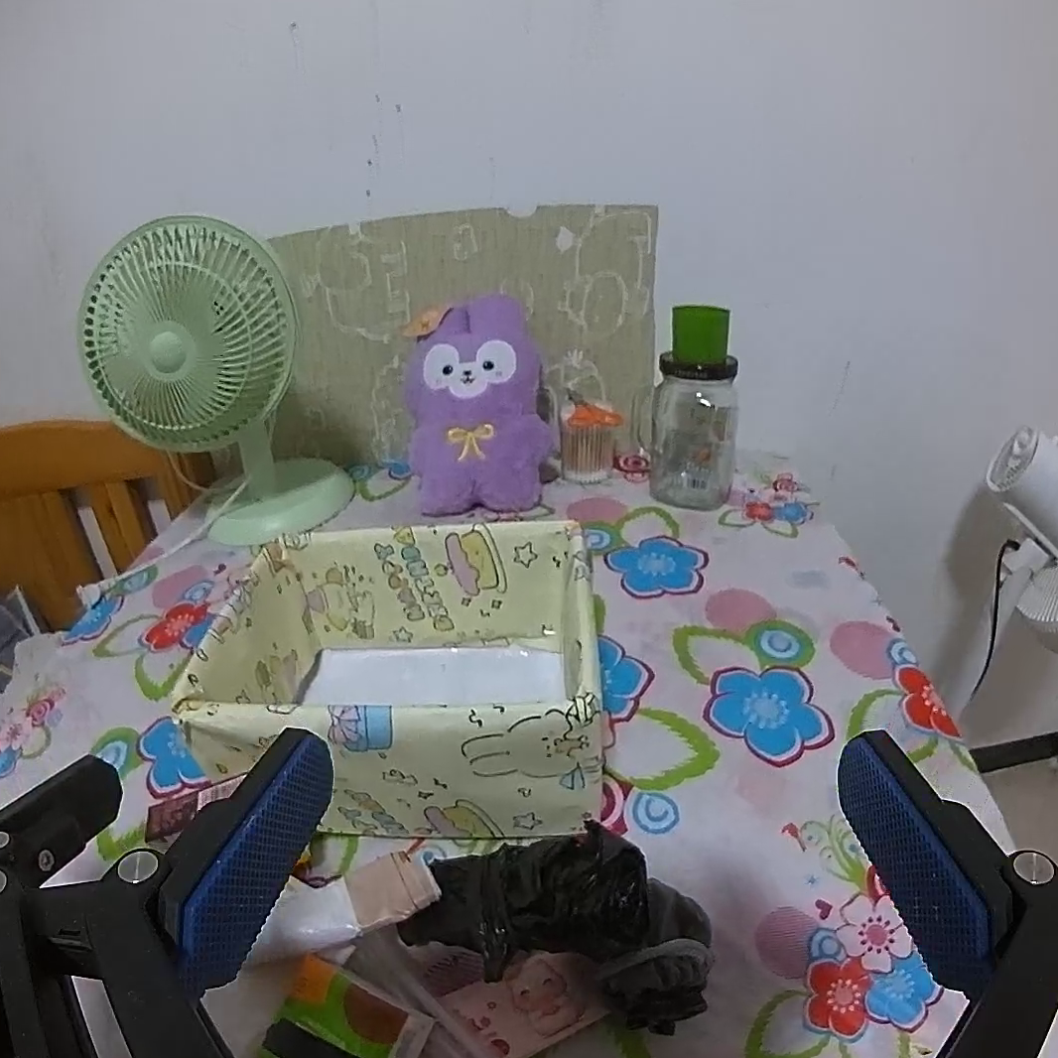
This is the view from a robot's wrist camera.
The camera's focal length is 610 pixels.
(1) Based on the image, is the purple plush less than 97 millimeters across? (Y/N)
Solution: N
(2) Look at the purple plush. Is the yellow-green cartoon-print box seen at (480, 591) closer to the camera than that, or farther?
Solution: closer
